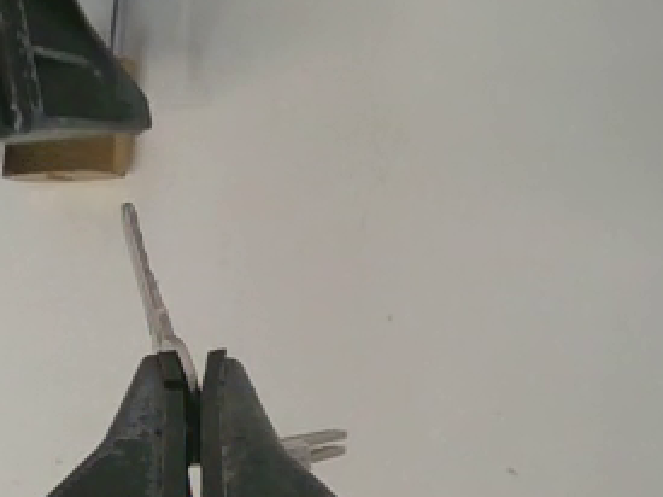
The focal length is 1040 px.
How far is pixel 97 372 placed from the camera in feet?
1.271

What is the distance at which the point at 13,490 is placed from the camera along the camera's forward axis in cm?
39.9

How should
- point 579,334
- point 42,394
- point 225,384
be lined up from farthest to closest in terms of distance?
point 42,394, point 579,334, point 225,384

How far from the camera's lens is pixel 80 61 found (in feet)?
1.089

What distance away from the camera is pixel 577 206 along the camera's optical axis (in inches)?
12.53

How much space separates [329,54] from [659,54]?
0.350 ft

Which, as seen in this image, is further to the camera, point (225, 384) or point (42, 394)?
point (42, 394)

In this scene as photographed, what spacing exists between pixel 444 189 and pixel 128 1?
0.502ft

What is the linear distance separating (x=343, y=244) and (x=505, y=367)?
6.7cm

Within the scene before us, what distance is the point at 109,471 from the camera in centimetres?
9.7

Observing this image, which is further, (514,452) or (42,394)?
(42,394)

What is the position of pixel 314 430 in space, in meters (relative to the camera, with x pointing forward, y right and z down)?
(0.345, -0.007, 0.060)

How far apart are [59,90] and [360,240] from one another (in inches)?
4.28

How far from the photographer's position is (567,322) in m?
0.315

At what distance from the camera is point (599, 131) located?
31.8 centimetres

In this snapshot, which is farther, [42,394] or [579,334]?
[42,394]

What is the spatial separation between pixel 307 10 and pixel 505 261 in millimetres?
114

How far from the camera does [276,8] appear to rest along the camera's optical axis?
0.372 m

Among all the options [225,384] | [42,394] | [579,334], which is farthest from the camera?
[42,394]

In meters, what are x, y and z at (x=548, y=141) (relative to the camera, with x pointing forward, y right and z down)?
(0.324, 0.064, -0.032)

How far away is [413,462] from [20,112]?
0.526 feet

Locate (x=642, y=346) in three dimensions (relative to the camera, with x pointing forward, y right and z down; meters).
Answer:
(0.306, 0.086, 0.028)

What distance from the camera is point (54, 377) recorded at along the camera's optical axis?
39.6 centimetres
